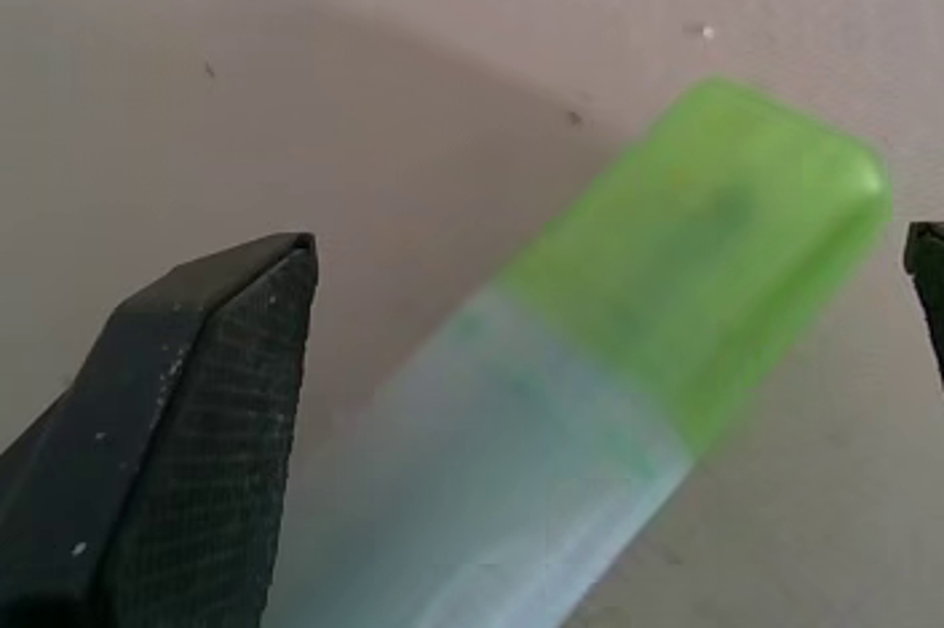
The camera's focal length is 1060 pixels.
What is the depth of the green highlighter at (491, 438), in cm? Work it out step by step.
Actual span ≈ 2.6 cm
Edges: (406, 366), (622, 549)
Span in the image = √((622 − 406)² + (549 − 366)²) = 283 px
Distance from the camera = focal length × actual span ÷ span in the image = 1060 × 2.6 ÷ 283 = 9.7 cm
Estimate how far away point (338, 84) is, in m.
0.129
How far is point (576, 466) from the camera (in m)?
0.092
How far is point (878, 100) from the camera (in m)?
0.129
